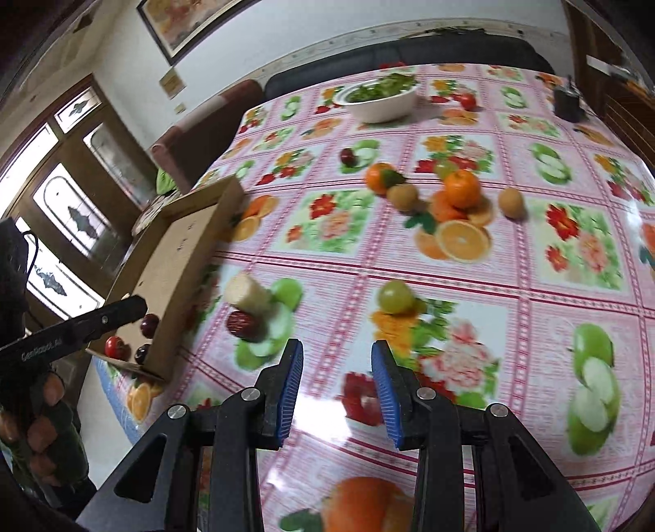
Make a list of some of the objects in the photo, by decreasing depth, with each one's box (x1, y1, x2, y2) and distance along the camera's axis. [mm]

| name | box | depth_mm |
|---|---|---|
| brown sofa | [150, 80, 263, 193] | 1143 |
| cardboard box | [87, 177, 244, 381] | 318 |
| white bowl | [334, 79, 420, 124] | 310 |
| orange tangerine | [232, 216, 260, 241] | 300 |
| green leafy vegetable | [346, 73, 418, 103] | 300 |
| red cherry tomato | [457, 93, 477, 111] | 289 |
| green grape | [434, 159, 459, 181] | 217 |
| orange tangerine | [414, 229, 448, 260] | 192 |
| orange tangerine | [466, 196, 494, 227] | 188 |
| orange tangerine | [130, 383, 151, 422] | 186 |
| orange tangerine | [435, 220, 490, 263] | 181 |
| green grape | [377, 280, 416, 314] | 157 |

